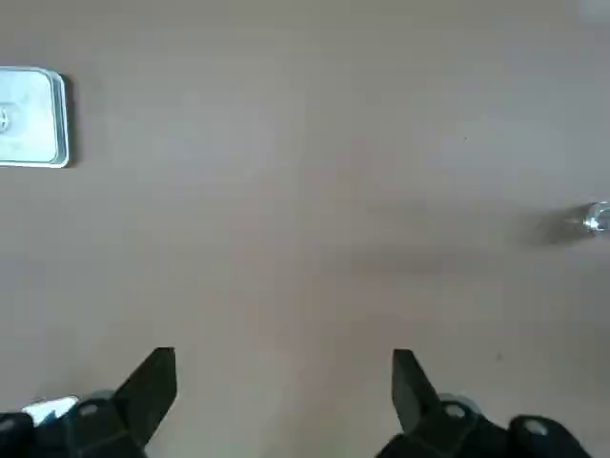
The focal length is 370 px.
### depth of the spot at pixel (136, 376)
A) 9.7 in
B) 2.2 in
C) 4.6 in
C) 4.6 in

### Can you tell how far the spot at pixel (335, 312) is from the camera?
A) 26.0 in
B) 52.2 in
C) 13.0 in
A) 26.0 in

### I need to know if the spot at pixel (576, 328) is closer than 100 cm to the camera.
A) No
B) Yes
B) Yes

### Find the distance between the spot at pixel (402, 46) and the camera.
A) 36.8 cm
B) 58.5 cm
B) 58.5 cm

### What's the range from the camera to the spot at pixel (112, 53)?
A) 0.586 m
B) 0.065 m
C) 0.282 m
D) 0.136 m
A) 0.586 m

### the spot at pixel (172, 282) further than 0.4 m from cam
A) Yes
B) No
A) Yes

